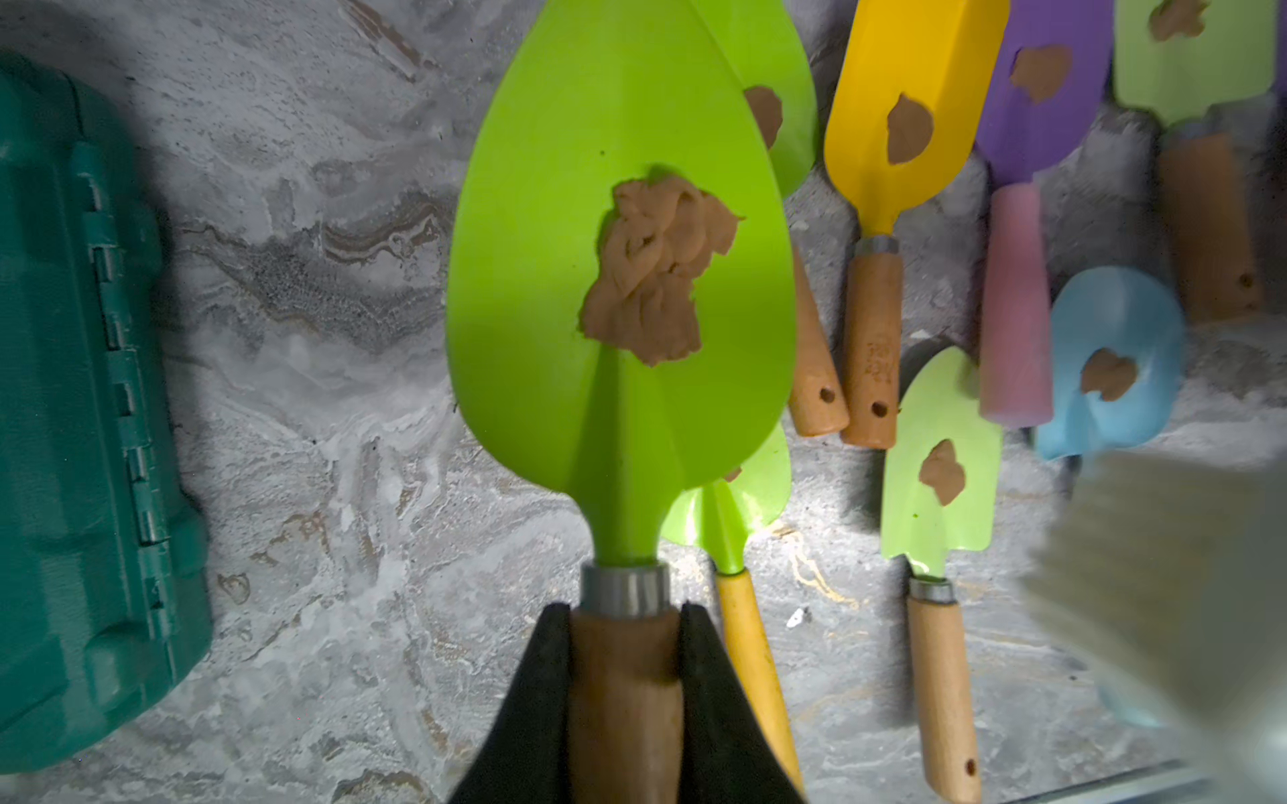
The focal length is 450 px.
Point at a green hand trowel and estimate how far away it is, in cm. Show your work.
Location: (619, 102)
Edge pixels: (458, 400), (785, 400)
Apparent size = 785 − 458 = 327 px
True size ≈ 6.9 cm
Distance = focal length × true size ÷ apparent size = 450 × 6.9 ÷ 327 = 9.5 cm
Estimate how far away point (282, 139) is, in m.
0.199
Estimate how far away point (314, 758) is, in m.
0.219
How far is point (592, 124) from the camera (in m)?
0.089
